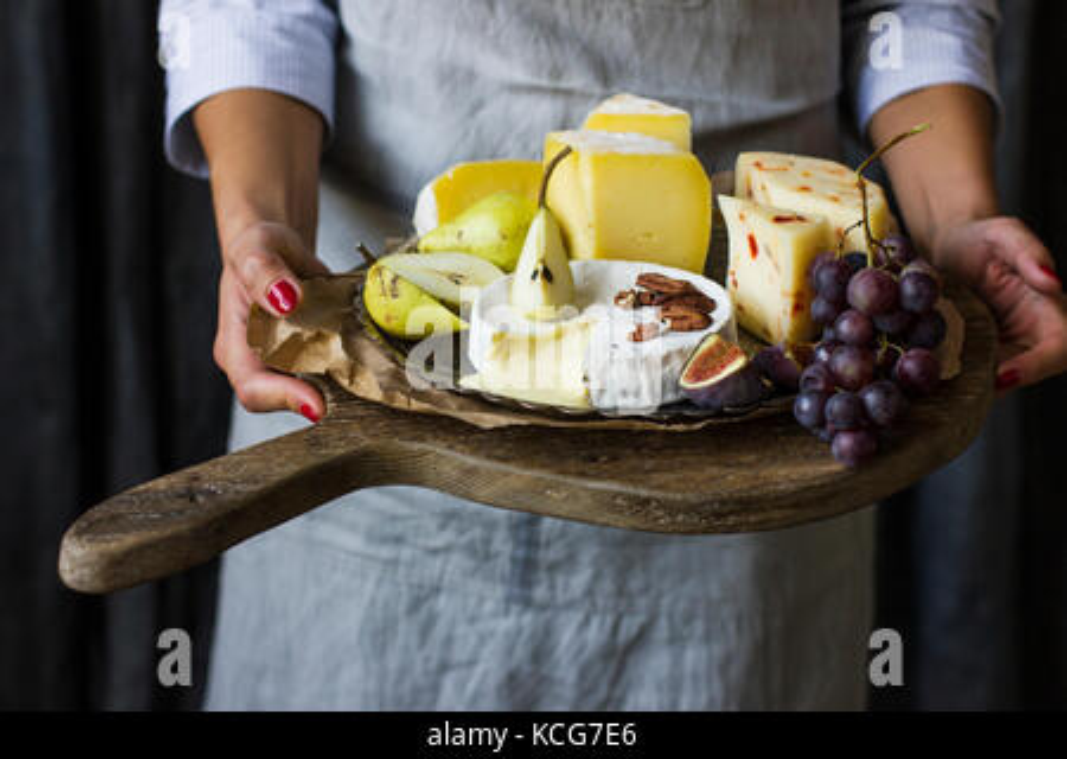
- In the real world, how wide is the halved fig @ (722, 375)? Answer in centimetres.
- About 3.5 centimeters
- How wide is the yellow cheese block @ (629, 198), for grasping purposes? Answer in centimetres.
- About 8.4 centimeters
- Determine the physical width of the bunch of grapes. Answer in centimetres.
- About 5.8 centimeters
